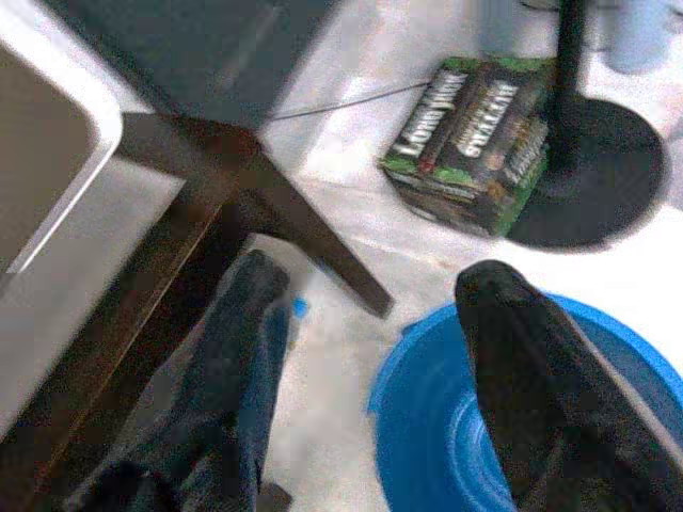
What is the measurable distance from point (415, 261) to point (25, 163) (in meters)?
0.577

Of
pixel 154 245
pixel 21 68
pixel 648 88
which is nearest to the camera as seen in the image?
pixel 21 68

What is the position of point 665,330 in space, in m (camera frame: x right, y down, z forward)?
(0.418, 0.099, 0.560)

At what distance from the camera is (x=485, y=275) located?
9.1 cm

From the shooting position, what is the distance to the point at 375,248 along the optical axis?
76.9 centimetres

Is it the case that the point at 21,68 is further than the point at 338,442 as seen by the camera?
No

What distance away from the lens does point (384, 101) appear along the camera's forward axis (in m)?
0.891

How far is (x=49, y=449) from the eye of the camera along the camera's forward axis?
0.308m

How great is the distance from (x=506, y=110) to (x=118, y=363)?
0.549 m

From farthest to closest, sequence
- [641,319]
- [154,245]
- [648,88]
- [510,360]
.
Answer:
[648,88] → [641,319] → [154,245] → [510,360]

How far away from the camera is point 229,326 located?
0.228ft

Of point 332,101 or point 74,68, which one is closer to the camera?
point 74,68

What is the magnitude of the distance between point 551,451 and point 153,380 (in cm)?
5.9

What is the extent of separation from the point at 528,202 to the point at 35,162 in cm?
63.1

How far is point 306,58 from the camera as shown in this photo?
1.051m

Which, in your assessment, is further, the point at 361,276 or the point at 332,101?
the point at 332,101

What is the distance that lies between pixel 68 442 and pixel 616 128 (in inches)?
30.81

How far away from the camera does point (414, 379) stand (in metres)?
0.472

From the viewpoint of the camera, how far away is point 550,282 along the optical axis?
62.9 centimetres

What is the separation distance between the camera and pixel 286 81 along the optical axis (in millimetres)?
1021

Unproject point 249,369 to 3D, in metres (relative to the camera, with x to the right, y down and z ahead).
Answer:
(-0.014, 0.017, 0.064)

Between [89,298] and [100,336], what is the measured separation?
0.044 m

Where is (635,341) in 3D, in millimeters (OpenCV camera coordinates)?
(243, 73, 359)
